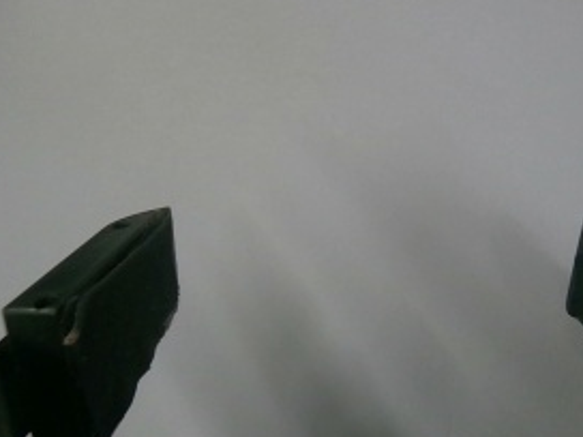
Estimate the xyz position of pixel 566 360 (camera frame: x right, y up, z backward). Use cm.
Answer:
(7.7, -4.0, -12.5)

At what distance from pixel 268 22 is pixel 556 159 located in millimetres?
147

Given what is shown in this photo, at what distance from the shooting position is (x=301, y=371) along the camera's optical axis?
5.44 inches

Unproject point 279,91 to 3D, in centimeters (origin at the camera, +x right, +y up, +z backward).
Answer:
(-0.5, 5.5, -20.2)

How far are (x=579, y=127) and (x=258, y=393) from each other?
147mm

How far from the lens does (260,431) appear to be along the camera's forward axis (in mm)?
132

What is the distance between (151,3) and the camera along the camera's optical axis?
253 mm

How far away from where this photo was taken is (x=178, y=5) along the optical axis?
248 millimetres

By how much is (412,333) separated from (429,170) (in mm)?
61

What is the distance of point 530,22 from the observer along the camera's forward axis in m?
0.199

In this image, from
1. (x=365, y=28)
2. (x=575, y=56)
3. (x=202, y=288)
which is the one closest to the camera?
(x=202, y=288)

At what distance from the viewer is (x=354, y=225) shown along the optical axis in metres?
0.160

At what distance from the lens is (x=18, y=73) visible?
9.40 inches

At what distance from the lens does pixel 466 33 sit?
202mm

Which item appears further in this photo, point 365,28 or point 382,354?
point 365,28

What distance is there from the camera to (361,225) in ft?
0.524

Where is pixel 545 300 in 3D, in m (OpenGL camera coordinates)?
(0.076, -0.025, -0.135)

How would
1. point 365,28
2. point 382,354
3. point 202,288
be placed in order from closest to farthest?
point 382,354 → point 202,288 → point 365,28

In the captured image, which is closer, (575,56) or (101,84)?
(575,56)

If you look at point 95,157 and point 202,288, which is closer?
point 202,288

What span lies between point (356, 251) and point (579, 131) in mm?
96

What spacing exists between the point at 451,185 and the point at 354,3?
118 millimetres

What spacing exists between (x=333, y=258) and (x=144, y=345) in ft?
0.278
